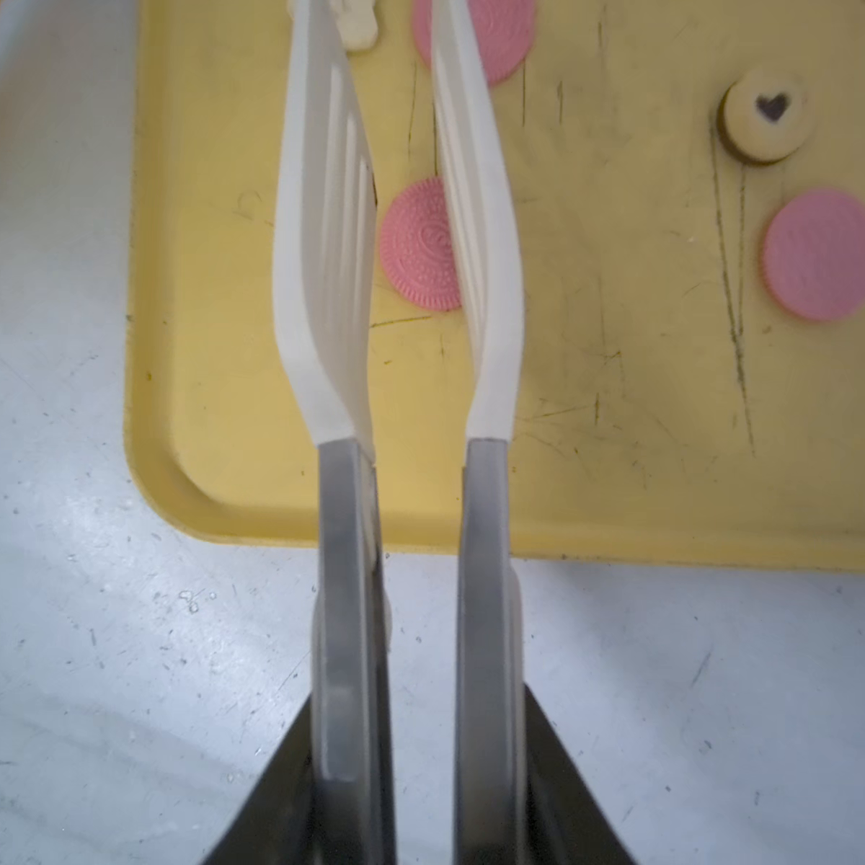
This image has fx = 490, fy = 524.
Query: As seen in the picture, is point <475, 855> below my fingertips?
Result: Yes.
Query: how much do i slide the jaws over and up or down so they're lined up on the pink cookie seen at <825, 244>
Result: Right by 14.3 cm and up by 6.7 cm.
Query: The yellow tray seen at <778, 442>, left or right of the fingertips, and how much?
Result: Right by 13.0 cm.
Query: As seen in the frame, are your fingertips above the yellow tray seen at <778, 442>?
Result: No.
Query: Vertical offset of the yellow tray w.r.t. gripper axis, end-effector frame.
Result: Up by 0.5 cm.
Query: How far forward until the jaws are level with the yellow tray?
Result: 9.6 cm.
